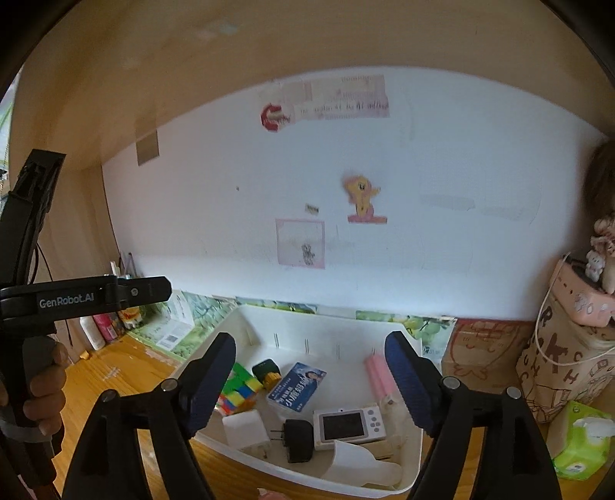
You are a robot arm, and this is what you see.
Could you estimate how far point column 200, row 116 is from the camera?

Around 28.5 cm

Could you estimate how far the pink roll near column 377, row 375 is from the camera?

Around 32.5 cm

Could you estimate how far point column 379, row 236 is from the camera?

Around 29.3 cm

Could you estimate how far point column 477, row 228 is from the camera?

Around 24.4 cm

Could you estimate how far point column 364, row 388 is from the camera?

Around 32.8 cm

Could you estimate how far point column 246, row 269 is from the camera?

Around 38.1 cm

